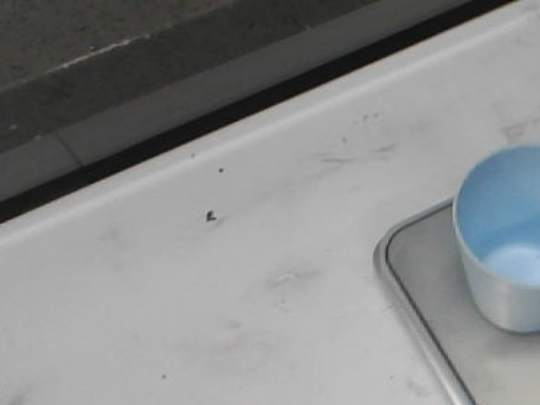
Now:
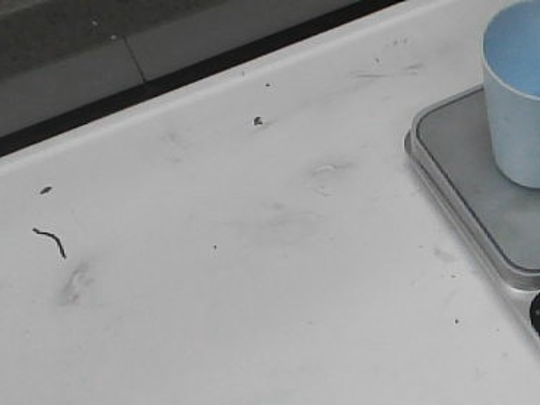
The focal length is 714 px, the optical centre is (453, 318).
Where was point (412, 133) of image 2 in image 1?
[381, 252]
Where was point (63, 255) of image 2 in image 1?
out of view
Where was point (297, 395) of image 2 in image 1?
out of view
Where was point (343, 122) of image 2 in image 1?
[306, 218]
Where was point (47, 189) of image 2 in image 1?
out of view
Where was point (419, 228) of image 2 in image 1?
[389, 355]
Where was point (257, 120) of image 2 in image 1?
[210, 215]
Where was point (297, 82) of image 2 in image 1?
[254, 166]
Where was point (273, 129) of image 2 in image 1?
[228, 226]
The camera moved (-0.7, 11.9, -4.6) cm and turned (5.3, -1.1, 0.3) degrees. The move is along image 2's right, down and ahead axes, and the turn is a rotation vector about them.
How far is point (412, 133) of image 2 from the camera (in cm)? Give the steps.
Match in image 1: (381, 252)
Lens distortion: small
With the camera's turn undone = (381, 252) rotated by (-5.3, 1.1, -0.3) degrees = (395, 319)
Shift in y = 319 - 133 = 186 px
Pixels from centre = 319 - 318 = 1 px
Depth = (focal length * move down - pixels from centre * move ahead) / shift = (714 * 11.9 - 1 * (-4.6)) / 186 = (8496.6 - (-4.6)) / 186 = 8501.2 / 186 = 45.7 cm
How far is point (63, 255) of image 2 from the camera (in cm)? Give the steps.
Match in image 1: out of view, so can't triangulate
Estimated depth ~ 45.7 cm
